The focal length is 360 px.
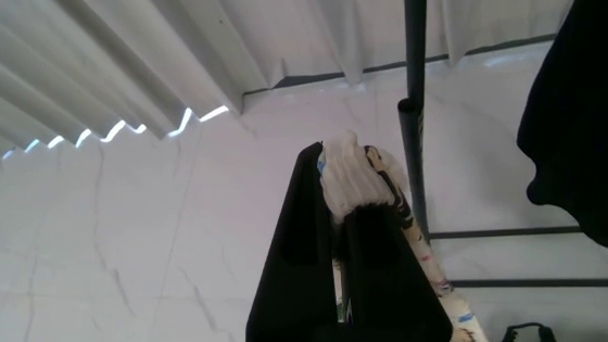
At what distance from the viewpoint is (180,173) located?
150.5 cm

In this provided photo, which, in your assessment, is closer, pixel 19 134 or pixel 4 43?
pixel 4 43

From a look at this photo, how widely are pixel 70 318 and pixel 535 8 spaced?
6.641 feet

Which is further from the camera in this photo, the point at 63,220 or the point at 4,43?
the point at 63,220

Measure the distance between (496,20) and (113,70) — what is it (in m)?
1.429

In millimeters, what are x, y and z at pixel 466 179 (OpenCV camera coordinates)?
(522, 28, 1146)

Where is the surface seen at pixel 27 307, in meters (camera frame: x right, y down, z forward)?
(-1.120, 0.555, 1.406)

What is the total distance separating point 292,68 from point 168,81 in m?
0.520

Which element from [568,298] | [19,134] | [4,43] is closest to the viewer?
[568,298]

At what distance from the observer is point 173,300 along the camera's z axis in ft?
4.057

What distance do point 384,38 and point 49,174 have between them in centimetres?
172.3

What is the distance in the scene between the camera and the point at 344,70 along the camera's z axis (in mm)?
1404

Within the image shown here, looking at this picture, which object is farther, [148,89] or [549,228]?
[148,89]

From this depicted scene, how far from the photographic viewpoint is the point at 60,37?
4.039 feet

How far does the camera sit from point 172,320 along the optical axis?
3.934 ft

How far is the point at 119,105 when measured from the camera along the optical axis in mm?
1554

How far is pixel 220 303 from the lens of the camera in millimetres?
1183

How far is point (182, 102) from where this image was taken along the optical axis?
153.7 centimetres

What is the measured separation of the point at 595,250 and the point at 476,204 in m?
0.303

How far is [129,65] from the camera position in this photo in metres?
1.364

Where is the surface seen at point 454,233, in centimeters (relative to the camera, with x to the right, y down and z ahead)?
(45.3, 19.0, 107.8)

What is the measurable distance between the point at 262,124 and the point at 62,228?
1.014 m

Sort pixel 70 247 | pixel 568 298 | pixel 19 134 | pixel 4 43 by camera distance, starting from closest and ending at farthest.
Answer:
pixel 568 298 → pixel 4 43 → pixel 70 247 → pixel 19 134
